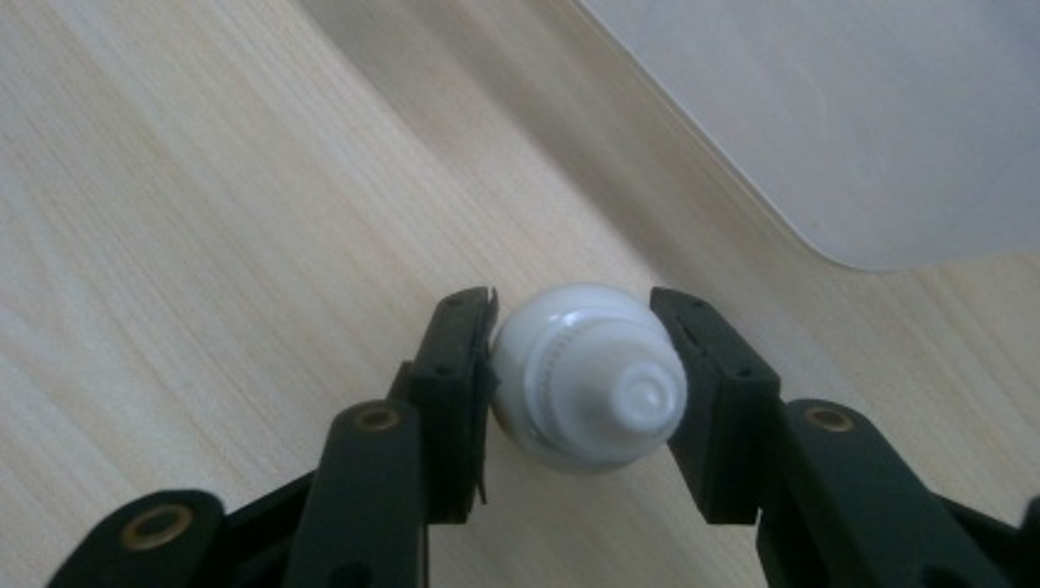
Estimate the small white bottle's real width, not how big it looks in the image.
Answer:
29 millimetres.
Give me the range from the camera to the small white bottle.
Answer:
70 millimetres.
